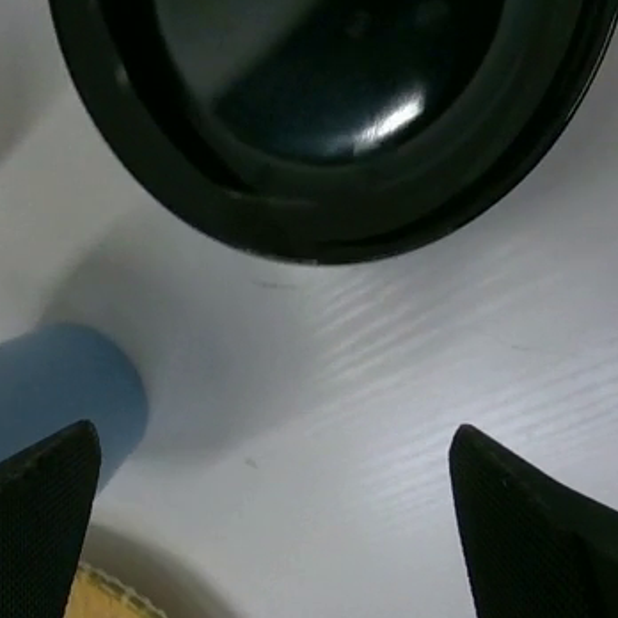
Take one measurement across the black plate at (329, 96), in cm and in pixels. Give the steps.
Actual size ≈ 13.5 cm
Edge pixels: (82, 95), (581, 95)
Size in the image = 581 − 82 = 499 px
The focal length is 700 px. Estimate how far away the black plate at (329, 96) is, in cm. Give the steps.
Depth = focal length × actual size / size in the image = 700 × 13.5 / 499 = 18.9 cm
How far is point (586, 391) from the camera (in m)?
0.204
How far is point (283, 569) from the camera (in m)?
0.277
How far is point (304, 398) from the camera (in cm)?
24.0
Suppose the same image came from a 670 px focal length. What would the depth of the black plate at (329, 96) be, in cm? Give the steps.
Depth = focal length × actual size / size in the image = 670 × 13.5 / 499 = 18.1 cm
